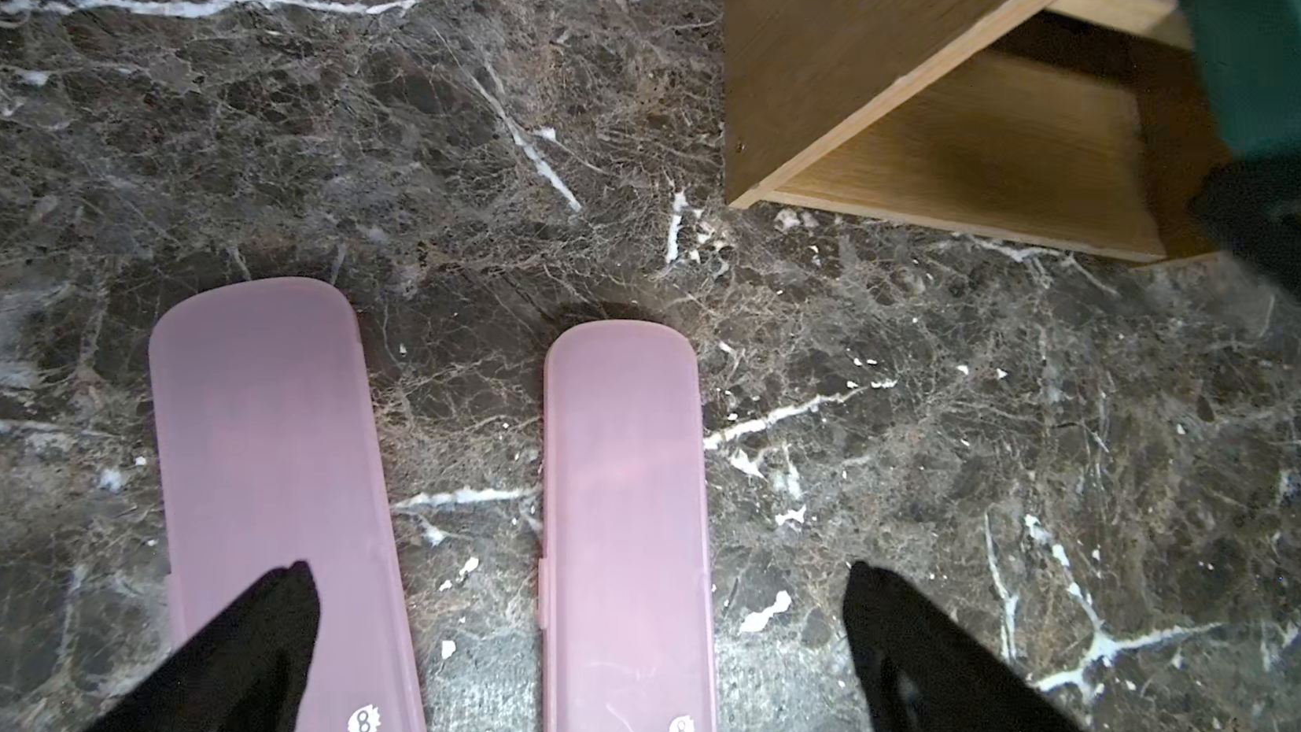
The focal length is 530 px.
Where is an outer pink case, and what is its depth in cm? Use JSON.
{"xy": [627, 610], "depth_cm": 22.6}
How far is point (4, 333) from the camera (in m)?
0.21
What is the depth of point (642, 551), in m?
0.23
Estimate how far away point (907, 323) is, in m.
0.31
